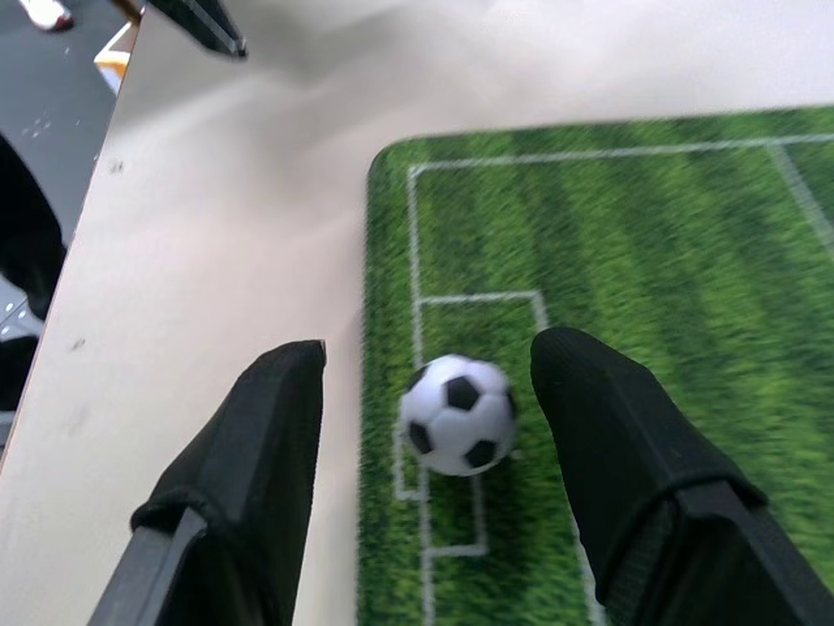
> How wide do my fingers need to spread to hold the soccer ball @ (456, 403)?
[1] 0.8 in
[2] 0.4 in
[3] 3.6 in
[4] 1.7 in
1
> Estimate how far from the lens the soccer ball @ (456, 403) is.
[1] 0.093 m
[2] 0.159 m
1
